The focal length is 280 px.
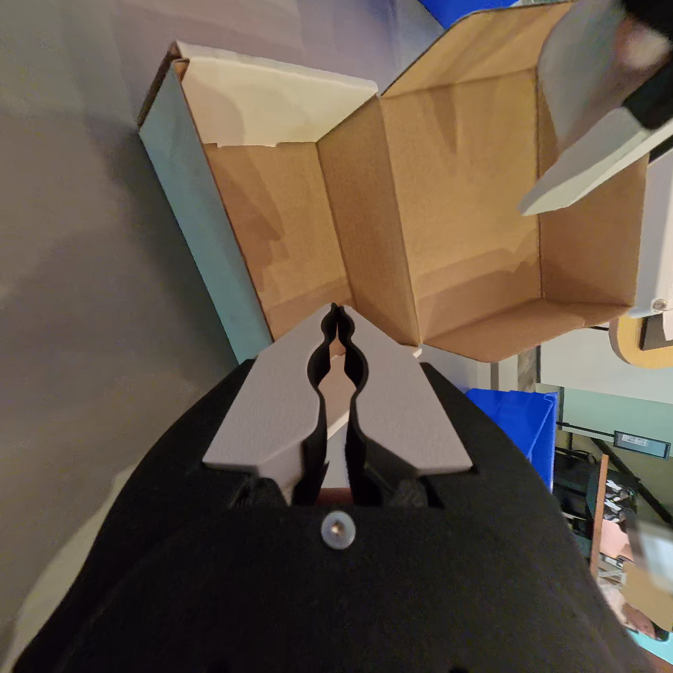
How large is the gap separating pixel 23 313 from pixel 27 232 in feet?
0.09

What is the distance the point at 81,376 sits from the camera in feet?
0.37

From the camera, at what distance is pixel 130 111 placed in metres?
0.12

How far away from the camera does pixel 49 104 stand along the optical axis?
10.2 centimetres

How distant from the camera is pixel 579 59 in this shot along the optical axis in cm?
10.4

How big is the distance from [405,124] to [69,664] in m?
0.21

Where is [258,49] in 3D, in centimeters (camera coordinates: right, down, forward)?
(-4.3, -15.9, 15.6)

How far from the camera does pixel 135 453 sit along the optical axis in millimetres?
129

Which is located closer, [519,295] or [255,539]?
[255,539]

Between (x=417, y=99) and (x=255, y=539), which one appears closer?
(x=255, y=539)

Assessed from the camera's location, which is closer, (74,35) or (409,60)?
(74,35)

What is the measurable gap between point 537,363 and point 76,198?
5.29m

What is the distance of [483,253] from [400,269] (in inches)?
2.37

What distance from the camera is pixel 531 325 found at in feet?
0.59

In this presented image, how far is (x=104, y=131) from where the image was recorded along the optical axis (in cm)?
11.3

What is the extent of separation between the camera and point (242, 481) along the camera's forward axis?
61mm

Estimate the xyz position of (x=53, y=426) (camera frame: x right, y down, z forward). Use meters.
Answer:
(-0.109, 0.035, 0.109)
